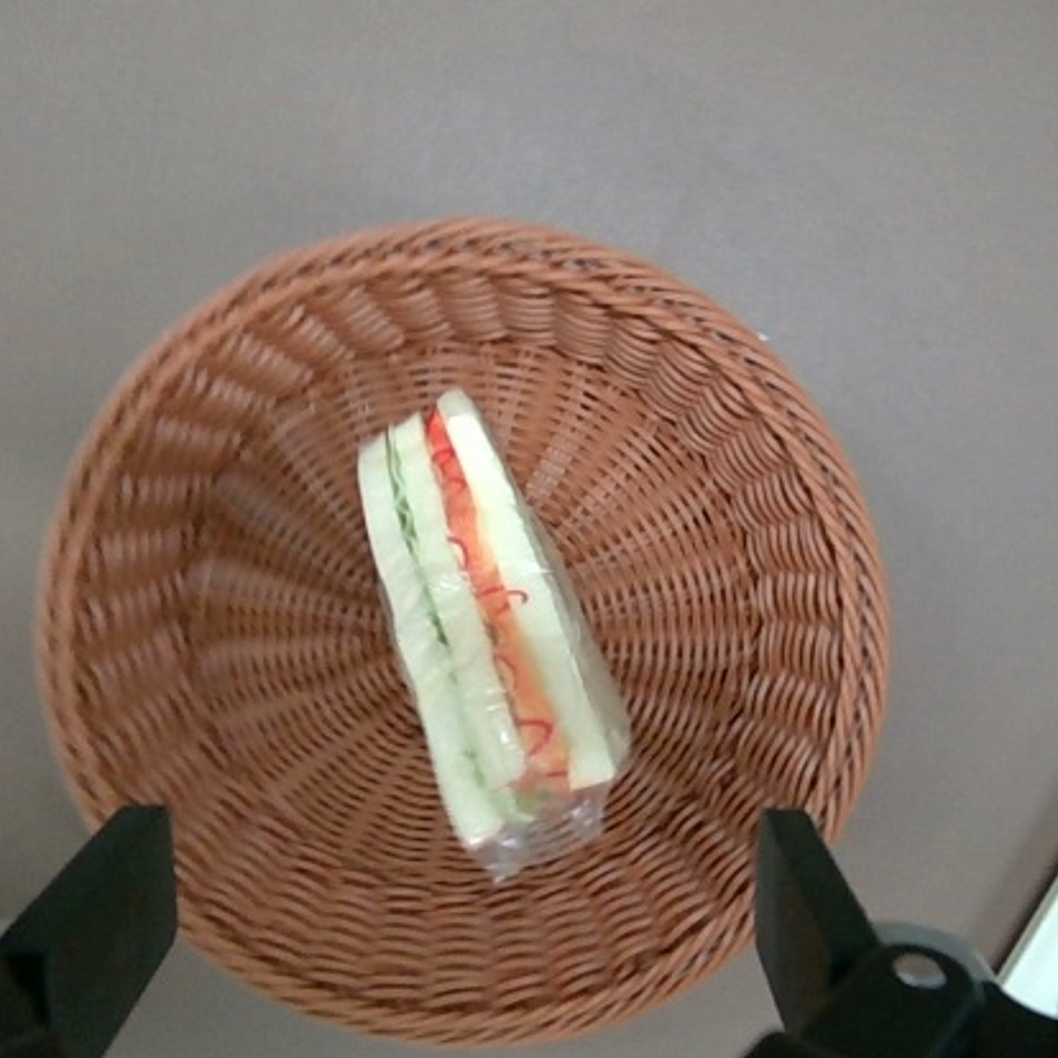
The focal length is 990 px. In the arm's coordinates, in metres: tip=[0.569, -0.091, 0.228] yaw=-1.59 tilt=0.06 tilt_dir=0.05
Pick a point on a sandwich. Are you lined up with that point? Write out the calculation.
Sandwich: at (491, 632)
Going straight down, the gripper lands at: (503, 647)
Offset right in the image: about -0.003 m
Offset up in the image: about 0.004 m
Image right, in the arm's axes = (cos(yaw), sin(yaw)) = (cos(-1.59), sin(-1.59)) = (-0.019, -1.000)
Image up, in the arm's axes = (-sin(yaw), cos(yaw)) = (1.000, -0.019)
Move = offset right * image right + offset up * image up = -0.003 * (-0.019, -1.000) + 0.004 * (1.000, -0.019) = (0.004, 0.003) m
Target = tip + move = (0.569, -0.091) + (0.004, 0.003) = (0.573, -0.088) m
Distance to move = sqrt(0.004^2 + 0.003^2) = 0.005 m
Lined up (within 0.02 m)? 0.005 < 0.02, so yes
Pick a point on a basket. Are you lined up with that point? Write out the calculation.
Basket: at (185, 545)
Going straight down, the gripper lands at: (503, 647)
Offset right in the image: about -0.123 m
Offset up in the image: about 0.019 m
Image right, in the arm's axes = (cos(yaw), sin(yaw)) = (cos(-1.59), sin(-1.59)) = (-0.019, -1.000)
Image up, in the arm's axes = (-sin(yaw), cos(yaw)) = (1.000, -0.019)
Move = offset right * image right + offset up * image up = -0.123 * (-0.019, -1.000) + 0.019 * (1.000, -0.019) = (0.021, 0.123) m
Target = tip + move = (0.569, -0.091) + (0.021, 0.123) = (0.590, 0.032) m
Distance to move = sqrt(0.021^2 + 0.123^2) = 0.125 m
Lined up (within 0.02 m)? 0.125 >= 0.02, so no
